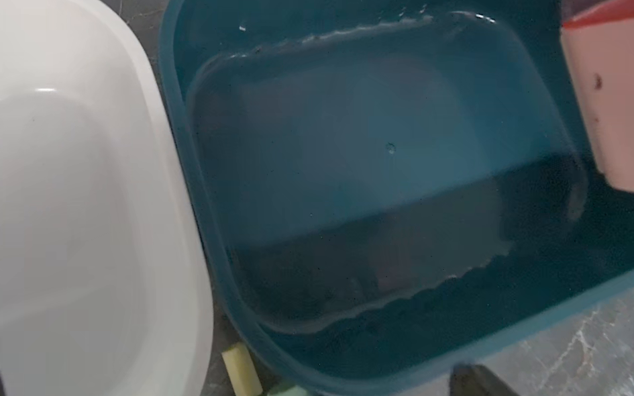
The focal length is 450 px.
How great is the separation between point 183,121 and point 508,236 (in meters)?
0.193

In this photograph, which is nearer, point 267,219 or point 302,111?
point 267,219

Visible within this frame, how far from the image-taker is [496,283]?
24.8 cm

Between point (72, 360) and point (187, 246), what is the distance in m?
0.082

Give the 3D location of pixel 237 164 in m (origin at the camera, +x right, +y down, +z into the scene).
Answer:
(-0.040, -0.016, 0.218)

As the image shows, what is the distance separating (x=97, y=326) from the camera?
0.593ft

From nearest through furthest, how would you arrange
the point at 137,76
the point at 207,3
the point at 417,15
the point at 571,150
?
the point at 137,76 → the point at 207,3 → the point at 417,15 → the point at 571,150

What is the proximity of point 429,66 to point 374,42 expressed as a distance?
3.5cm

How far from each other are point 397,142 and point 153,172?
0.146 m

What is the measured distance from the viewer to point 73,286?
179 millimetres

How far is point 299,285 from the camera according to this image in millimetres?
219

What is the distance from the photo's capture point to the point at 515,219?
0.905 feet

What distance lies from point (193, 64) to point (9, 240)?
0.366 ft

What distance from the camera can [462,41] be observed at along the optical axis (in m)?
0.291

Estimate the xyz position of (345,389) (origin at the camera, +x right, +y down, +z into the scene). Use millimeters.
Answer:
(7, 54, 151)

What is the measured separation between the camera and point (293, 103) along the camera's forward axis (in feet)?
0.783

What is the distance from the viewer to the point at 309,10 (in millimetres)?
227

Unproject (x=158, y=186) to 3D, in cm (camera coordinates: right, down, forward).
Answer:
(-5.7, -0.4, 15.4)

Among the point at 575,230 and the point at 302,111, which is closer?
the point at 302,111

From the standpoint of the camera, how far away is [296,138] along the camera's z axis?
0.235 metres

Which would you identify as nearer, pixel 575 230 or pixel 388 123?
pixel 388 123

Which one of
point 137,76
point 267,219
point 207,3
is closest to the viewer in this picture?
point 137,76

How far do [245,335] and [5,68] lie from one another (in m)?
0.140
